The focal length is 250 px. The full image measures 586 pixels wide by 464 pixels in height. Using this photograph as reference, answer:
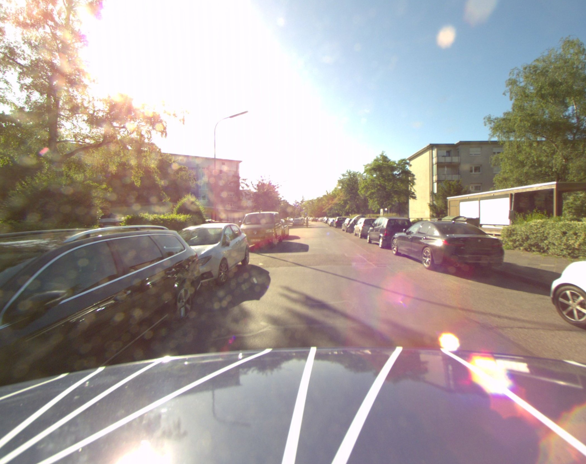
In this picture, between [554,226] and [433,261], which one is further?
[554,226]

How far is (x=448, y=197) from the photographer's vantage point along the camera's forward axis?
24.4 meters

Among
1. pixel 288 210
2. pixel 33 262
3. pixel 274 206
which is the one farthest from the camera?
pixel 288 210

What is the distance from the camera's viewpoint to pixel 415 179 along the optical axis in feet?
120

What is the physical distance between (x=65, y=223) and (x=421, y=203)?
43053mm

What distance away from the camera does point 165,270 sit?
12.3 ft

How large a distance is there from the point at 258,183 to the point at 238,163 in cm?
1266

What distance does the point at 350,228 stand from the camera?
75.7 ft

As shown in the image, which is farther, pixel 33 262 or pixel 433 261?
pixel 433 261

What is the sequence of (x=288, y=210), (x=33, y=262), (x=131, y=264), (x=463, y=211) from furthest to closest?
(x=288, y=210), (x=463, y=211), (x=131, y=264), (x=33, y=262)

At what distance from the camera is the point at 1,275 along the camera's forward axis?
221cm

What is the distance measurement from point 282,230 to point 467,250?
11.8m

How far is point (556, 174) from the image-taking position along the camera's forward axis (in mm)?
20553

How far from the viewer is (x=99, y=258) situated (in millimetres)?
2759

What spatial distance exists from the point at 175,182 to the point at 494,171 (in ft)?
155

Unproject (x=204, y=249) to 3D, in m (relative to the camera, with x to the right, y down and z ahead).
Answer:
(-2.10, 0.42, 6.39)

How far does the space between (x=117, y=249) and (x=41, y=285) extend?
95cm

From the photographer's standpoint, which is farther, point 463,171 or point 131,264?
point 463,171

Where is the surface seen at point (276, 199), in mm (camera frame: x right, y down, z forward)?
(-3456, -7337, 56333)

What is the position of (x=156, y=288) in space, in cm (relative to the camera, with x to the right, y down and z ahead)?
(-169, 69, 337)

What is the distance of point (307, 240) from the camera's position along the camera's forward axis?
18.0 m

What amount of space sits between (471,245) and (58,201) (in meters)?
12.2

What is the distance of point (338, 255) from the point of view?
10682 mm
